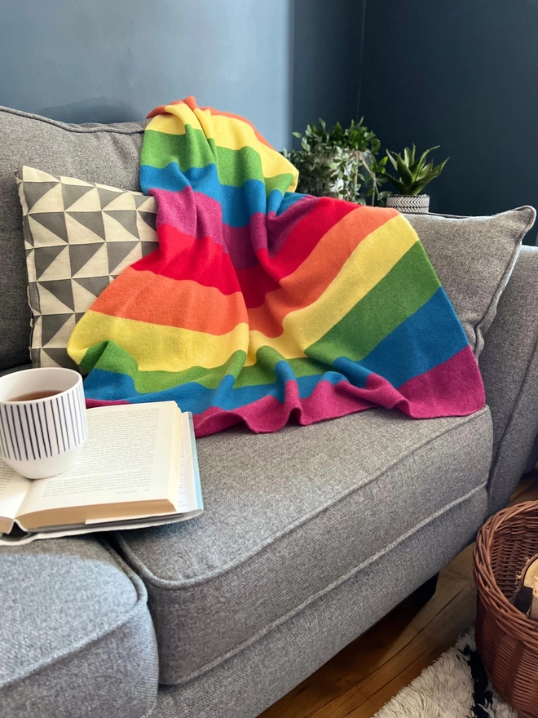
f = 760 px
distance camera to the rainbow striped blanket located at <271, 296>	1.4 m
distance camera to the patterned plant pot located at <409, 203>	1.9 m
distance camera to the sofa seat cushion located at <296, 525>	1.0 m
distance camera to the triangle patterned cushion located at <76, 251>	1.3 m
